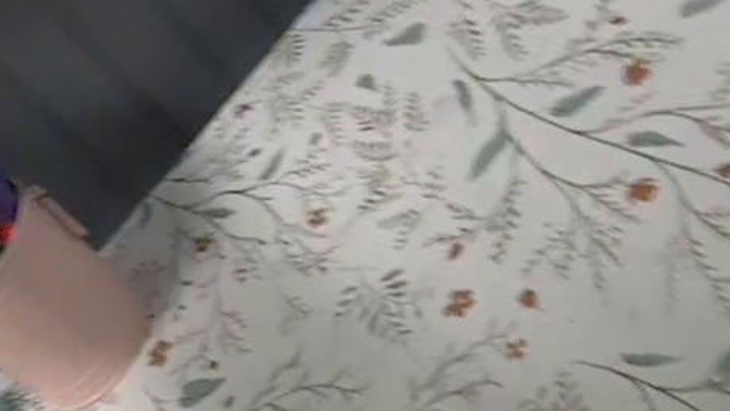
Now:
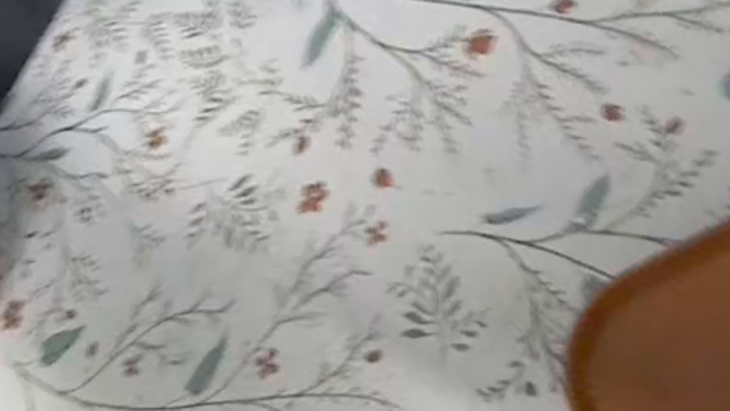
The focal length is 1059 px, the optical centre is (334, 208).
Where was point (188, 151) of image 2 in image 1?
[346, 235]
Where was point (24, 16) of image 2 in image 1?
[211, 81]
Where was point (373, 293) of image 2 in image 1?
[504, 406]
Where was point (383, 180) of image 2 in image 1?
[528, 300]
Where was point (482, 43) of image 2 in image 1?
[644, 190]
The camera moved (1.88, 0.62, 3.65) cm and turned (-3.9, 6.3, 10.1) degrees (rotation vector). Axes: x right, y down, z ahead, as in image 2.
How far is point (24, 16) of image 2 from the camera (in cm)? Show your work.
Same point in image 1: (211, 81)
Lens distortion: small, but non-square pixels can throw off triangulation
Depth by eye: about 75.5 cm
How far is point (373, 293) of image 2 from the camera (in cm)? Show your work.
Same point in image 1: (504, 406)
Lens distortion: small, but non-square pixels can throw off triangulation
Depth by eye: about 47.2 cm
